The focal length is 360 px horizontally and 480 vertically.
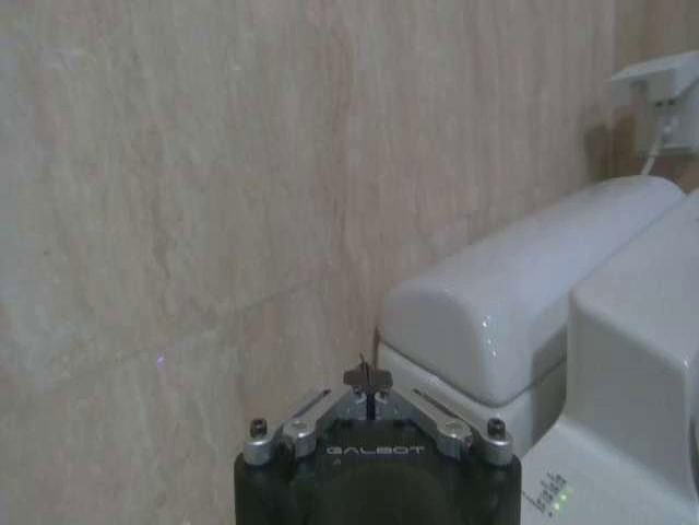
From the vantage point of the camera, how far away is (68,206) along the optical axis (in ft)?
0.813

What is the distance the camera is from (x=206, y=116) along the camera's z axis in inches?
11.60

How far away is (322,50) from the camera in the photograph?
351mm

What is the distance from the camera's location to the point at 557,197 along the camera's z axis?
631 millimetres

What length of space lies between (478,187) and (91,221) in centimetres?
44.7

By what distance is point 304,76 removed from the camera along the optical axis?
0.341 m

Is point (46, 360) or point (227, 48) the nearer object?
point (46, 360)

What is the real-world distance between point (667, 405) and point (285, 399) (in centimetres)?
28.7

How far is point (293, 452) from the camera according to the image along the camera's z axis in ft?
0.423

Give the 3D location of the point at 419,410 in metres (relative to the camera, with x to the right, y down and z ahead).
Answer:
(0.027, 0.043, 0.143)

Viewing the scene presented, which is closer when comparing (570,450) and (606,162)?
(570,450)

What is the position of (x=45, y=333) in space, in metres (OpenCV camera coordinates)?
(-0.213, 0.034, 0.244)

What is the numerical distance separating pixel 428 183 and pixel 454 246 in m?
0.081

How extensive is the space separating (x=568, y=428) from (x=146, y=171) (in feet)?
1.144

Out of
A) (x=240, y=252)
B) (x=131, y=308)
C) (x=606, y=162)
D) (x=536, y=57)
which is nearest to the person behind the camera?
(x=131, y=308)

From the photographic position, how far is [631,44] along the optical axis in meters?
0.680

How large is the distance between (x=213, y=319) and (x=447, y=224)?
1.000 ft

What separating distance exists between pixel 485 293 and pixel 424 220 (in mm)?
157

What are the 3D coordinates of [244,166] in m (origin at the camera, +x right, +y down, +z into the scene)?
(-0.097, -0.067, 0.314)

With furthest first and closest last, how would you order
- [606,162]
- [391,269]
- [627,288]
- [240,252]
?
[606,162], [391,269], [240,252], [627,288]

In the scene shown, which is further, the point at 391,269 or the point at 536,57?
the point at 536,57

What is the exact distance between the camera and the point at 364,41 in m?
0.378

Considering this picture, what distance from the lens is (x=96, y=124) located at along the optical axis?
254 millimetres
